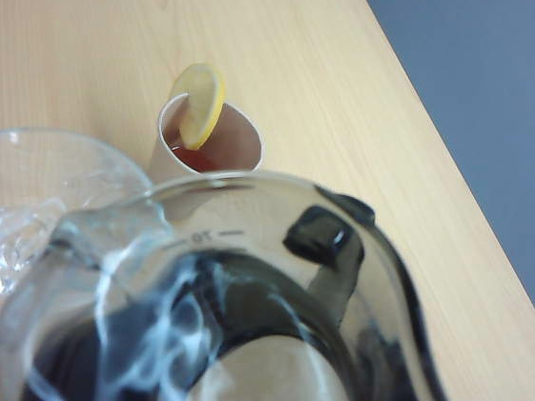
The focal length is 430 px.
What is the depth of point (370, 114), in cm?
58.7
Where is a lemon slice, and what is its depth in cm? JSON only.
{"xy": [200, 81], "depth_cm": 31.3}
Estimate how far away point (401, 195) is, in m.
0.529
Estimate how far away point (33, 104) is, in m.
0.354
